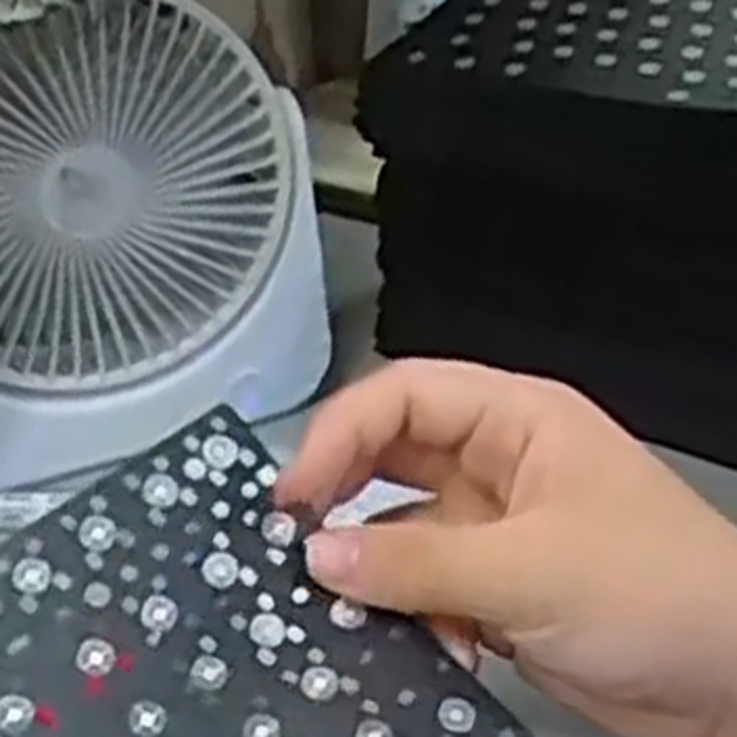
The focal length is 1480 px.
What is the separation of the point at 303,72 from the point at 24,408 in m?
0.557

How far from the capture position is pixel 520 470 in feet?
1.231

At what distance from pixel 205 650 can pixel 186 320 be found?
293 mm

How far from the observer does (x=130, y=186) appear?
59.4 centimetres

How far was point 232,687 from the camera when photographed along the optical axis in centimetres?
35.6

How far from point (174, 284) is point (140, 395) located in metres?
0.053

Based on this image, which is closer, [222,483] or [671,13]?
[222,483]

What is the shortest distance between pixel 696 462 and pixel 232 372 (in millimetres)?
209

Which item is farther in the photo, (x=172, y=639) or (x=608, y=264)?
(x=608, y=264)

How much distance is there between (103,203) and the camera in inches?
23.33

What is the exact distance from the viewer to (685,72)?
586 mm

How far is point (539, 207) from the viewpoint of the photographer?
23.64 inches

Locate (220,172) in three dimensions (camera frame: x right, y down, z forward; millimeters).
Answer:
(-61, -81, 619)

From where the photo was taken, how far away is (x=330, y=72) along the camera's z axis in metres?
1.110

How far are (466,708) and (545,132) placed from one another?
297 millimetres

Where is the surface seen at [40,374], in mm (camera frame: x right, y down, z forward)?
(-138, 3, 630)

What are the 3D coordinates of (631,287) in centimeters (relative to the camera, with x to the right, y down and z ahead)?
(10.7, -3.3, 59.9)

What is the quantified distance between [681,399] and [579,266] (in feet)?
0.232

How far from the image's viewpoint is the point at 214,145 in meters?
0.614

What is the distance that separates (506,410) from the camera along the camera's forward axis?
36.9cm

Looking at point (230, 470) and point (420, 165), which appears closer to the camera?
point (230, 470)
